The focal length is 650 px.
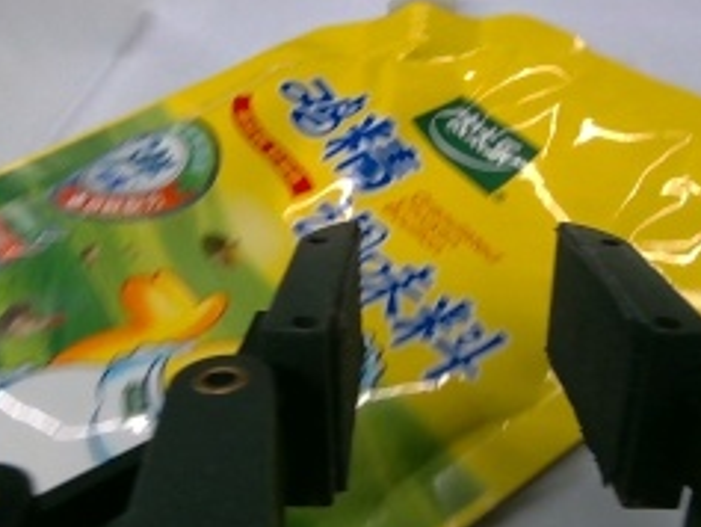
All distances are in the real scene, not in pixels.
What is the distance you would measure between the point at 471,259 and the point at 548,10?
11.2 centimetres

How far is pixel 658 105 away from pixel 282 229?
0.099 m

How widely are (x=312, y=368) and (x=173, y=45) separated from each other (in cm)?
20.3

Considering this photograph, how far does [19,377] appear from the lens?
0.143 metres

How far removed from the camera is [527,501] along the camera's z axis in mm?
125

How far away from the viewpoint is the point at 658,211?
0.141 meters

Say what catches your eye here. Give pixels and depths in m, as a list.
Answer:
- pouch (220, 193): 0.162 m

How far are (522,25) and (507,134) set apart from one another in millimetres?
44

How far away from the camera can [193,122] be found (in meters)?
0.175

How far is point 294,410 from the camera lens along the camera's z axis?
3.00 inches

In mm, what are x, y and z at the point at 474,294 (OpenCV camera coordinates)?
(27, 7, 137)

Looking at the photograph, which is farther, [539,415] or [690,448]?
[539,415]

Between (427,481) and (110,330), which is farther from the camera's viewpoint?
(110,330)

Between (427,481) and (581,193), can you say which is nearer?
(427,481)

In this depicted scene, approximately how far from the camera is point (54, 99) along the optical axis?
0.219m

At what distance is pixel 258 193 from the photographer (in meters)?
0.161

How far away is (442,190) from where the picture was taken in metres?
0.155

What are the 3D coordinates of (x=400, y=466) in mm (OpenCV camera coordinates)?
(10, 39, 124)
